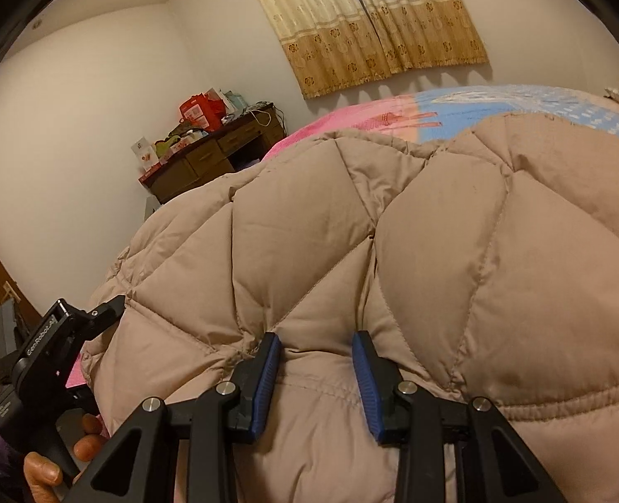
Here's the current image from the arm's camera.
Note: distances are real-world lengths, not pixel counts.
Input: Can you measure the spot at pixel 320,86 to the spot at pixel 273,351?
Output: 205 centimeters
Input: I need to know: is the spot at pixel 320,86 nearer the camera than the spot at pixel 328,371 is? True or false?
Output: False
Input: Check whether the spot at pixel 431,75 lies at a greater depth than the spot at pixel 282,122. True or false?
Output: False
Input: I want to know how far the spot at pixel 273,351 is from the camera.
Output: 10 centimeters
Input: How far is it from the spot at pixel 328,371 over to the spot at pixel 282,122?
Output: 229 centimeters
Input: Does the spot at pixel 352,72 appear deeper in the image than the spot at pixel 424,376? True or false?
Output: True
